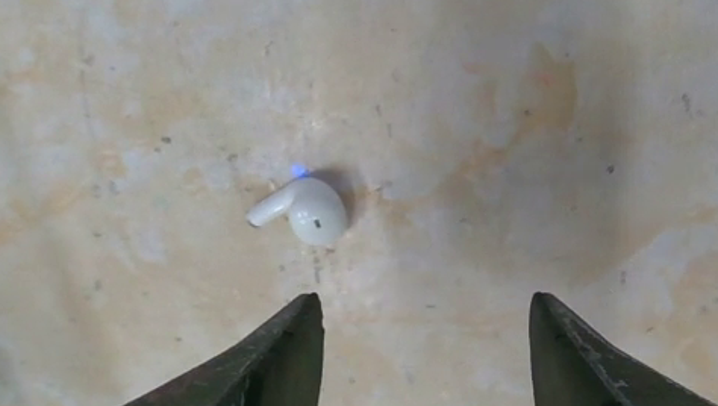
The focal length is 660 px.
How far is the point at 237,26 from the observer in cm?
18.0

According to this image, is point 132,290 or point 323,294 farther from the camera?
point 132,290

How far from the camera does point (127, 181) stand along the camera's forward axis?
213 mm

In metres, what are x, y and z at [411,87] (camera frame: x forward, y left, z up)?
(0.166, -0.014, 0.029)

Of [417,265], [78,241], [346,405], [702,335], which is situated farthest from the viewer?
[78,241]

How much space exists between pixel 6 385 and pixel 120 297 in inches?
3.16

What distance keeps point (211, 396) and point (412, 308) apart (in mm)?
105

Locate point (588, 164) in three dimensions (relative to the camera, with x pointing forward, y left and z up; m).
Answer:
(0.154, -0.056, 0.009)

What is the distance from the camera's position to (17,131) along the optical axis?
0.735ft

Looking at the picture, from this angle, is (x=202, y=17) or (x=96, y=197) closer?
(x=202, y=17)

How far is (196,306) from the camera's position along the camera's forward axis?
0.22 m

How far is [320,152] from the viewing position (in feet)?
0.60

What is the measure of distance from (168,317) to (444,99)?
0.12 metres

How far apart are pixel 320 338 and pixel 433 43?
0.249 feet

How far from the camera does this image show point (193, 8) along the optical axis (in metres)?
0.18

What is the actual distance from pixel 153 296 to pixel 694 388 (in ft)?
0.55

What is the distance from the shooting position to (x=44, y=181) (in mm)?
227

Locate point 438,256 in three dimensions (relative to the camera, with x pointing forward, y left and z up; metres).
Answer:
(0.179, -0.022, -0.015)

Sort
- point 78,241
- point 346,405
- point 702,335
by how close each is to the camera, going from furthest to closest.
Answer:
point 78,241 → point 346,405 → point 702,335

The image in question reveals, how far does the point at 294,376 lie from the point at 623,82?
9.7 cm

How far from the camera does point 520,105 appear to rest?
157mm

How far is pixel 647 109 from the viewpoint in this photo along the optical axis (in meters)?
0.14

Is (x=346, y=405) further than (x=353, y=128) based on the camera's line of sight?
Yes
